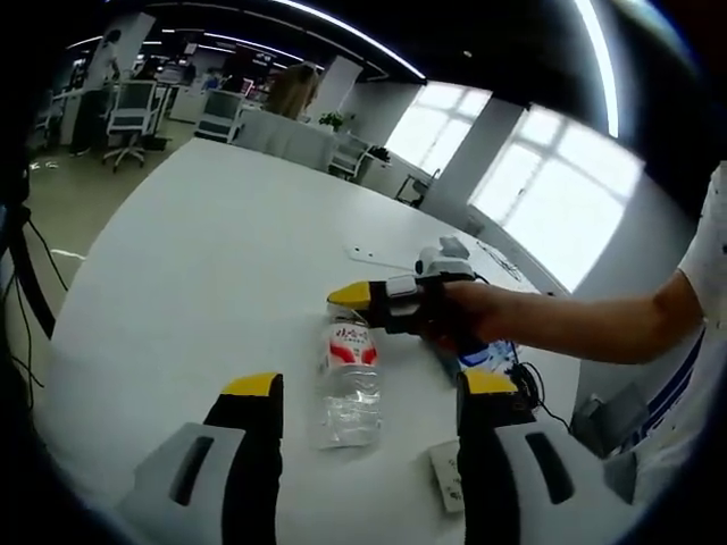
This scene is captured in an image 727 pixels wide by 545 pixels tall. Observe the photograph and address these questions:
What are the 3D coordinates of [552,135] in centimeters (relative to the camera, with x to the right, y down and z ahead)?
(220.2, -162.1, 190.5)

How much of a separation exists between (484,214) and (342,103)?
187.04 inches

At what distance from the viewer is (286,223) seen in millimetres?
444

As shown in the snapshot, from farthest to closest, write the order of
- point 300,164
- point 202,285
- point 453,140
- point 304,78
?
point 453,140 → point 304,78 → point 300,164 → point 202,285

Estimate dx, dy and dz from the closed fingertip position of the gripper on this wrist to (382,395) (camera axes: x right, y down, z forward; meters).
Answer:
(0.016, 0.092, 0.121)

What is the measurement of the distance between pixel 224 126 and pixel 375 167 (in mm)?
2164

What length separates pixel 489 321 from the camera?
242 millimetres

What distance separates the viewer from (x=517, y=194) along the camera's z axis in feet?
7.671

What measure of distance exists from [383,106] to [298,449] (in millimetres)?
5768

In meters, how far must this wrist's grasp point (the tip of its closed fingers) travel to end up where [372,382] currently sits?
0.085

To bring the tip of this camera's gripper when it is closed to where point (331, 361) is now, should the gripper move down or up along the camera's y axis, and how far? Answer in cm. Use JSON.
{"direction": "down", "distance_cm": 3.2}

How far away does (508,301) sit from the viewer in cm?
23.5

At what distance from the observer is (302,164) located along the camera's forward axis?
985 mm

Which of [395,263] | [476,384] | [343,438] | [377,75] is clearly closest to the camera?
[476,384]

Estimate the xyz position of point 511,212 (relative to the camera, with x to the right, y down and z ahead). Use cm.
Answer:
(165.6, -66.8, 239.5)

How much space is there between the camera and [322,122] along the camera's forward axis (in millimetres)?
3067

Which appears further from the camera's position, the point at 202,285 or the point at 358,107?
the point at 358,107

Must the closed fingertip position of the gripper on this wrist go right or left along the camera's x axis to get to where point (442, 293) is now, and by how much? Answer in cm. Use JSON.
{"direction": "right", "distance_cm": 8.6}

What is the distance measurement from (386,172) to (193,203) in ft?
11.194

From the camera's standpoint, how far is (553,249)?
1.965 meters

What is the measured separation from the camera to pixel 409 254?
2.091 feet

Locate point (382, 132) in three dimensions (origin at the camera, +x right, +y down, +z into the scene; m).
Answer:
(0.249, -2.859, 4.385)

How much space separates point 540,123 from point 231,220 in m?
3.409

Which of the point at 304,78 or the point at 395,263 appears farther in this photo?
the point at 304,78

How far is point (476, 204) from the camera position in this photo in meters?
2.783

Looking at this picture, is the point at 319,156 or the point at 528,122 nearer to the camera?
the point at 319,156

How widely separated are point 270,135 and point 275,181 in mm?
424
